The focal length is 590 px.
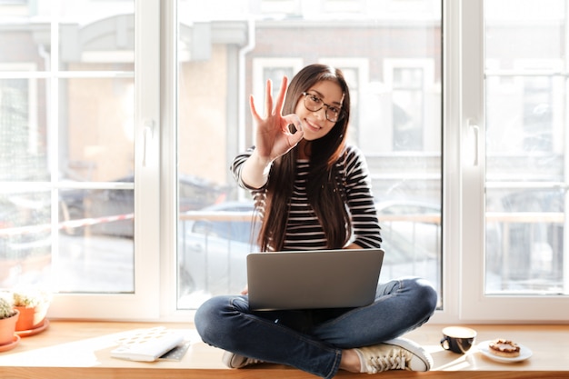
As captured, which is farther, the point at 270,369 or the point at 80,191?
the point at 80,191

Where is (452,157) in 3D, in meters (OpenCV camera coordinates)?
(0.62, -0.12, 2.19)

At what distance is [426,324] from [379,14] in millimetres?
1181

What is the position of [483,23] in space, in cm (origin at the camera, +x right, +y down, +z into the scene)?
(72, -60, 214)

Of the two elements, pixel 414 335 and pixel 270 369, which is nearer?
pixel 270 369

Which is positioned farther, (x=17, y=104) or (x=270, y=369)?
(x=17, y=104)

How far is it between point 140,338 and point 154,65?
3.19 ft

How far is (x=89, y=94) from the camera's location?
7.34 ft

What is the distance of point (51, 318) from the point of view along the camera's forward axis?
86.5 inches

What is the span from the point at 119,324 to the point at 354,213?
951mm

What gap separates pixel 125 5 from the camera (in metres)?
2.21

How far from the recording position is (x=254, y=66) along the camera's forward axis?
2.29 metres

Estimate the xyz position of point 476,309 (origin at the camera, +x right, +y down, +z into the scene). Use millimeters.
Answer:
(707, 441, 2170)

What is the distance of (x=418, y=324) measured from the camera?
5.79 feet

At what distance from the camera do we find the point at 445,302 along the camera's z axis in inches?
86.9

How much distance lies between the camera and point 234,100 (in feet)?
7.53

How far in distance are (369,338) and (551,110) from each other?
45.1 inches

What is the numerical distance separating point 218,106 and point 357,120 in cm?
54

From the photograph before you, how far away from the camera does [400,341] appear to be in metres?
1.76

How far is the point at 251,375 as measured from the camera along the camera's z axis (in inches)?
67.6

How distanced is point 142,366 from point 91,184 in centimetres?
81
